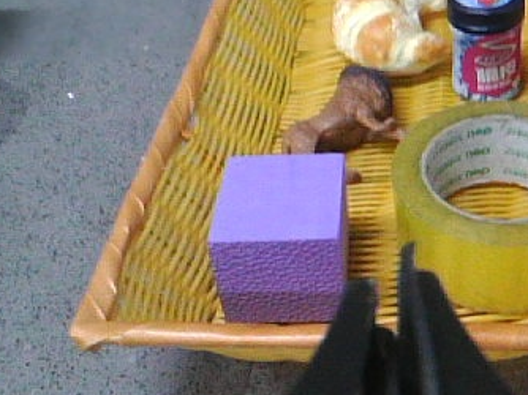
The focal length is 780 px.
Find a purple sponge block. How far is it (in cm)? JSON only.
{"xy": [280, 221], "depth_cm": 35.1}
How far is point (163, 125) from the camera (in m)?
0.43
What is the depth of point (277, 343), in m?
0.31
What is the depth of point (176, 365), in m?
0.38
